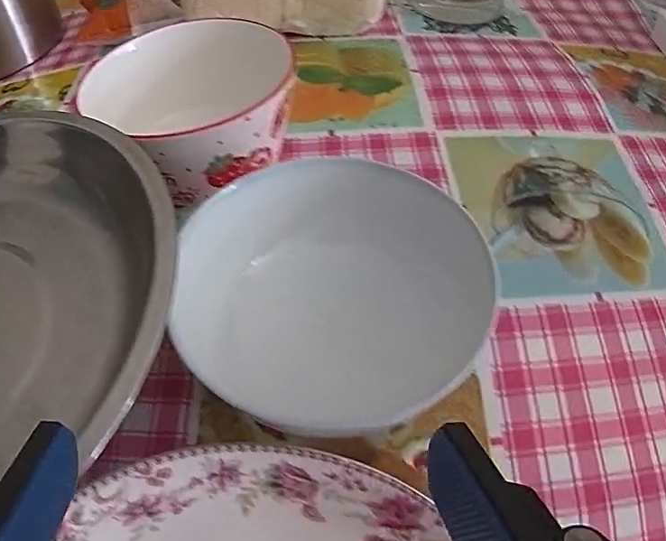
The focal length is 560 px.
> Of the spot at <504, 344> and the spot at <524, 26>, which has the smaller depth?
spot at <504, 344>
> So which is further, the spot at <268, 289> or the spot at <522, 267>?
spot at <522, 267>
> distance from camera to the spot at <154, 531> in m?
0.170
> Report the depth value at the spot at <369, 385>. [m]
0.190
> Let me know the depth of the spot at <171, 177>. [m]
0.248
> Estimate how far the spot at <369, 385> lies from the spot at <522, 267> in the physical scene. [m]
0.109
